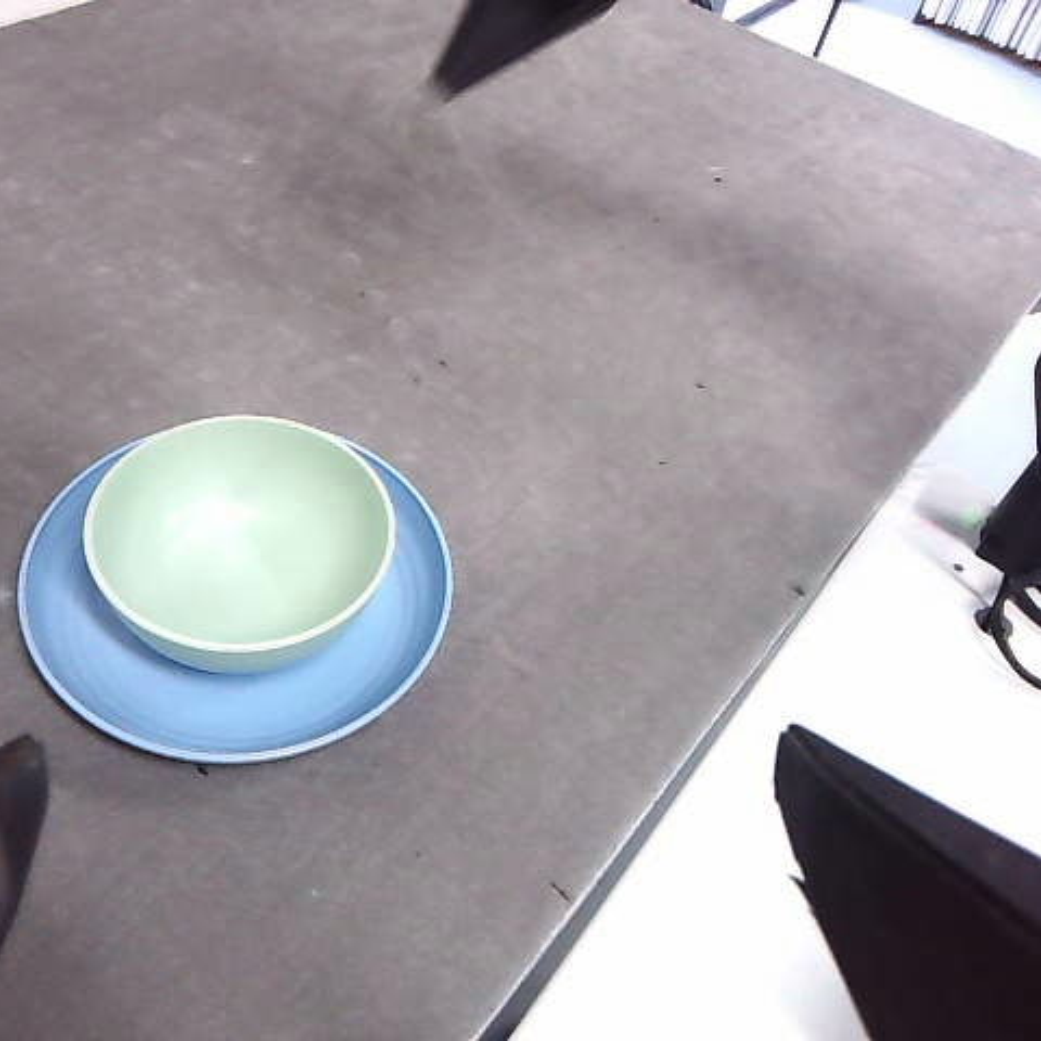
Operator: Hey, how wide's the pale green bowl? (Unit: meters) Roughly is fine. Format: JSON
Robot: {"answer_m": 0.14}
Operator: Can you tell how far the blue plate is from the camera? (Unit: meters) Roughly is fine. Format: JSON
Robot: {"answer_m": 0.44}
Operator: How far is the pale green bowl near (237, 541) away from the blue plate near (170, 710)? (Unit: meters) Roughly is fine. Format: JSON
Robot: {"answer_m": 0.10}
